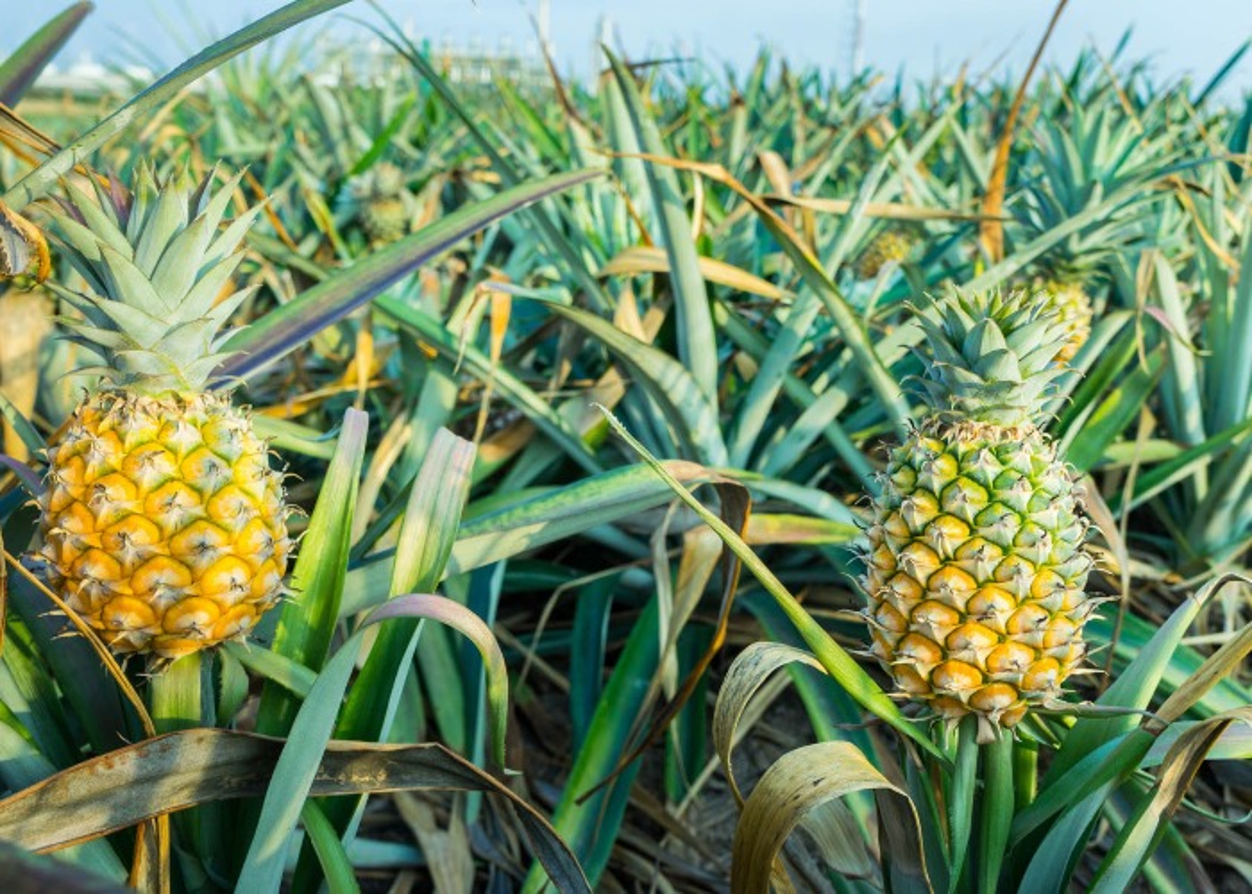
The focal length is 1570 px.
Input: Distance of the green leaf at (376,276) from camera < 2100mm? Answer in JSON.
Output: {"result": true}
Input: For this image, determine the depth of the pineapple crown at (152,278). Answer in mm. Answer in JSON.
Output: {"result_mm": 820}
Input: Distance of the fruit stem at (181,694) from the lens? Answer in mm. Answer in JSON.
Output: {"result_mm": 846}
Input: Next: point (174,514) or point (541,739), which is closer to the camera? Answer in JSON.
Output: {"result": "point (174,514)"}
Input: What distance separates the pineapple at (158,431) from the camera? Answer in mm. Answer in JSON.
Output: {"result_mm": 804}
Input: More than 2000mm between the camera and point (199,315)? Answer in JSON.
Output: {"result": false}
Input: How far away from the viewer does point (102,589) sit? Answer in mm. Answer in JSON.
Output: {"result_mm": 789}
